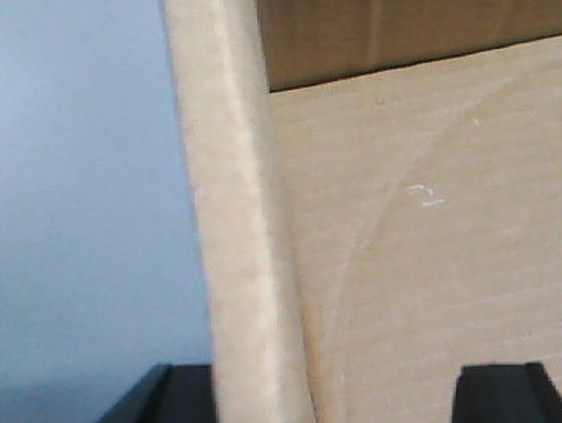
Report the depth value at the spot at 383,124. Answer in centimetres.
approx. 30.6 cm
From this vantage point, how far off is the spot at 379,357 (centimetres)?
approx. 27.3 cm
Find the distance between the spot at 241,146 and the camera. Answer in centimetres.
approx. 10.0 cm
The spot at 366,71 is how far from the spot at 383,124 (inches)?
approx. 1.0 in
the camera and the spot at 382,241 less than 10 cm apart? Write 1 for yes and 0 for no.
0
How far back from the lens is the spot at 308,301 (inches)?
approx. 11.2 in
